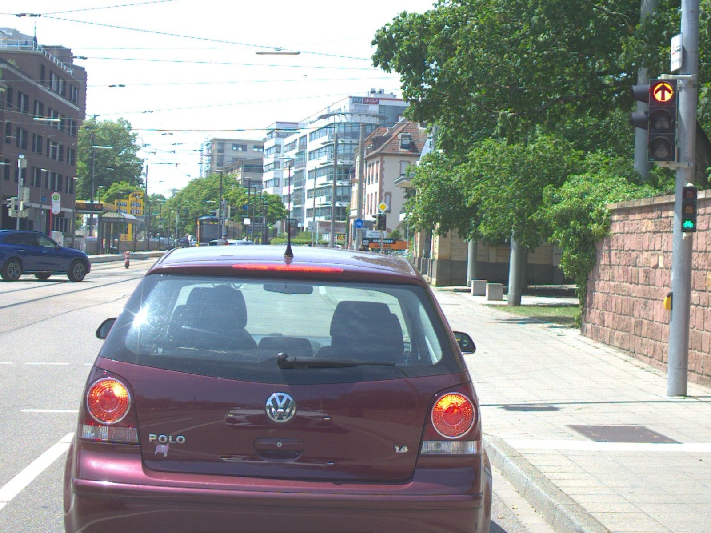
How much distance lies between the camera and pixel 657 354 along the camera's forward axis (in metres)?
19.5

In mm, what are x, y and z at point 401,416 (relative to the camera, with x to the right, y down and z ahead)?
(165, 536, 5480)

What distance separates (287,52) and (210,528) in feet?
178

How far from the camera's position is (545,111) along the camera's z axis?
2930 centimetres

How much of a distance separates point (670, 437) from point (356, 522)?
695 centimetres

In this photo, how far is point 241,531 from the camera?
5372 millimetres

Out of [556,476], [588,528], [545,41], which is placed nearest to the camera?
[588,528]

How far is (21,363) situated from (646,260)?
8356 millimetres

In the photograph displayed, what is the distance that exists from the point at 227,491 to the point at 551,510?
384 centimetres

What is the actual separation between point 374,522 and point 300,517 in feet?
0.85

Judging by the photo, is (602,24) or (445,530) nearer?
(445,530)

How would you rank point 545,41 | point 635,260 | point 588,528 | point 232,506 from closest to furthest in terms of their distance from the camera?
point 232,506, point 588,528, point 635,260, point 545,41

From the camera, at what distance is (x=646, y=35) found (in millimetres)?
27213

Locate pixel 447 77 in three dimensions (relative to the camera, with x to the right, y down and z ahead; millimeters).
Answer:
(1728, -3517, 28518)

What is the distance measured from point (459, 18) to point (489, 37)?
2.23 feet

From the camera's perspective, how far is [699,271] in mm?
15091

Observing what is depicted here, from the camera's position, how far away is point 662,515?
27.1ft

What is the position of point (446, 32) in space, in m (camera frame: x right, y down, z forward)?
(1.60, -4.09, 26.87)

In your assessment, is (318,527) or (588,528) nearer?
(318,527)

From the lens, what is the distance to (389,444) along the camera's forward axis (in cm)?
544

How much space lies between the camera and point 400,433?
5.40 m

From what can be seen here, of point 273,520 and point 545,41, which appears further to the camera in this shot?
point 545,41

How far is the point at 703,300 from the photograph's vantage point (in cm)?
1733
